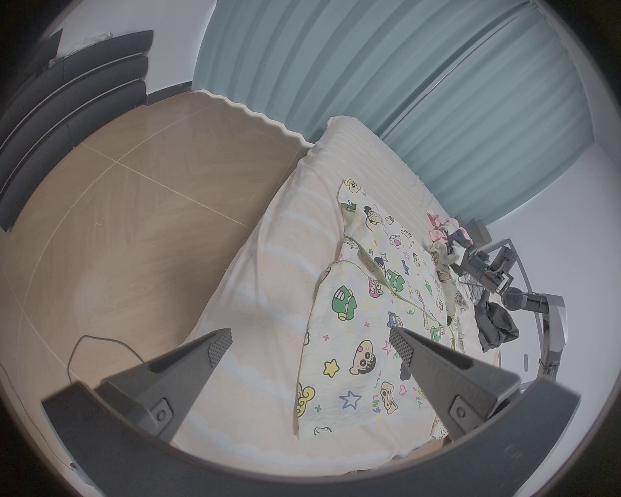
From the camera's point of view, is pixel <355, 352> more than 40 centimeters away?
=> no
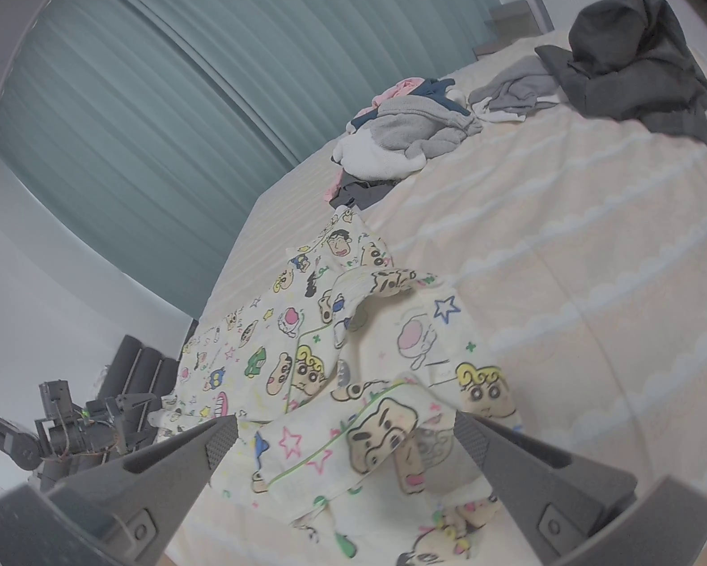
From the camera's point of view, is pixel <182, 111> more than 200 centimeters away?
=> no
